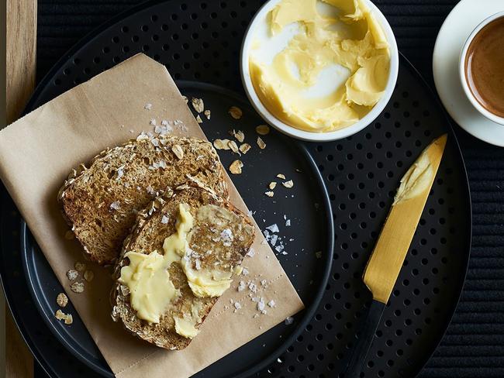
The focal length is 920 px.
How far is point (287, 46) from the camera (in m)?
0.591
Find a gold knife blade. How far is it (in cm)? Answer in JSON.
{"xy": [402, 222], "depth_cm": 59.6}
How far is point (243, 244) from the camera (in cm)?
57.5
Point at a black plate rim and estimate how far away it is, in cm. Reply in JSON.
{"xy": [306, 310], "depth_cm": 58.9}
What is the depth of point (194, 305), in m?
0.571
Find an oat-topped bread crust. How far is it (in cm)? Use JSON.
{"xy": [132, 187], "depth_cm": 57.7}
